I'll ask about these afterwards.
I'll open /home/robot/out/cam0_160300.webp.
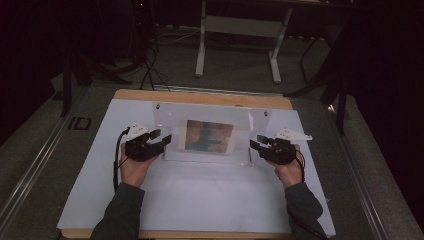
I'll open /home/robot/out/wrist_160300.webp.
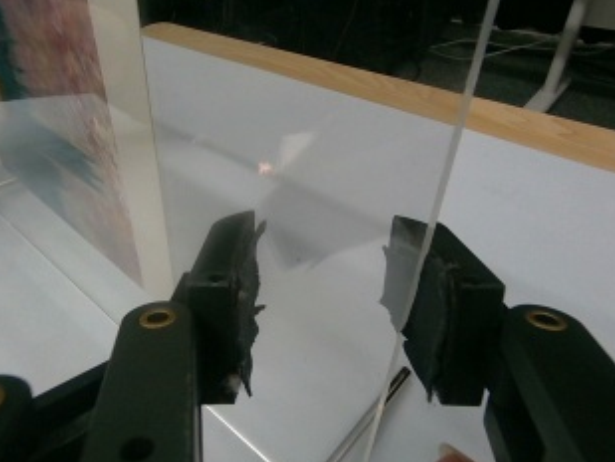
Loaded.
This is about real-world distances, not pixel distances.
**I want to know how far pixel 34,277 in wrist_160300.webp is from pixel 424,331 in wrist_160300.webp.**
approx. 26.0 cm

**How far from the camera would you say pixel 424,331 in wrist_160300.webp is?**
approx. 8.6 cm

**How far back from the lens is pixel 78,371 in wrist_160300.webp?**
approx. 21.3 cm

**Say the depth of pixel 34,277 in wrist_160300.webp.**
approx. 26.0 cm

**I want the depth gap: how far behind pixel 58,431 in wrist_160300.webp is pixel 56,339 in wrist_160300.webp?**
approx. 16.6 cm

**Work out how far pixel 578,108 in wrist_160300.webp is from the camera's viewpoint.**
approx. 152.2 cm

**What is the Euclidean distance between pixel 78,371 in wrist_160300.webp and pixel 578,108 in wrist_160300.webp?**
approx. 174.2 cm

